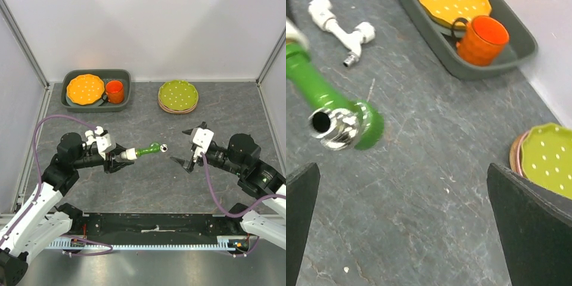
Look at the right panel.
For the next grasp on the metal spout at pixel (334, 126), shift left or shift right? left
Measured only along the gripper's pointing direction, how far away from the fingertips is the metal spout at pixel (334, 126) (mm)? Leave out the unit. 22
